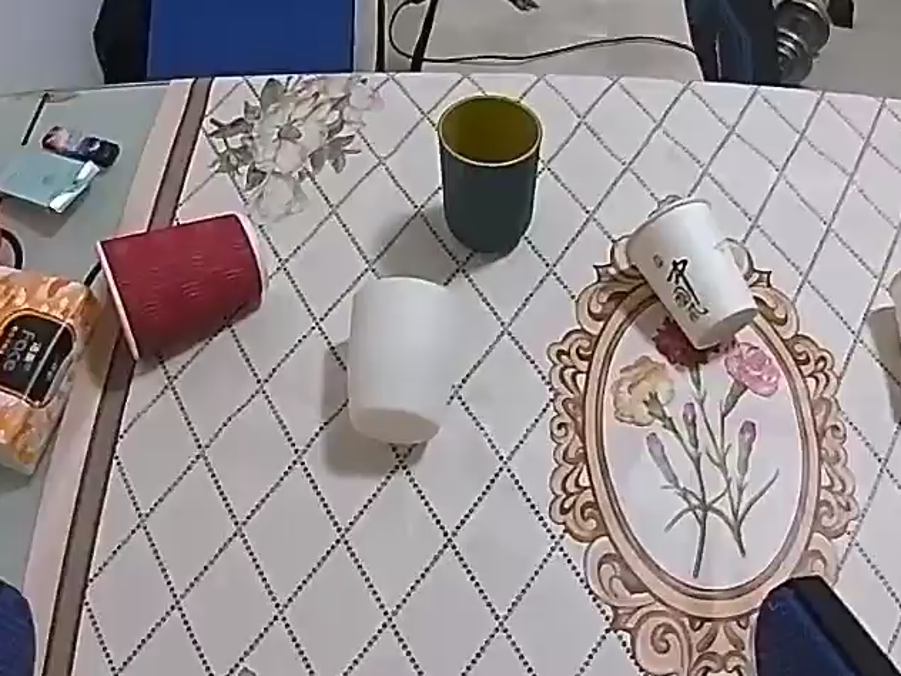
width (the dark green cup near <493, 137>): 6.5 cm
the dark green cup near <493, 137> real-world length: 11.9 cm
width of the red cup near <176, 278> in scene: 10.9 cm
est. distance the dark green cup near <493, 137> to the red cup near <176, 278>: 25.1 cm
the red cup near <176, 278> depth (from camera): 59.2 cm
